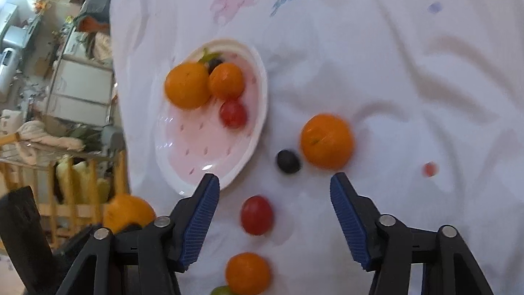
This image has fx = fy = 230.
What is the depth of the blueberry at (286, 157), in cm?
20.3
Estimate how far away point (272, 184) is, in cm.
20.8
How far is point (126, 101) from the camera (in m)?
0.408
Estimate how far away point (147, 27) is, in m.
0.421
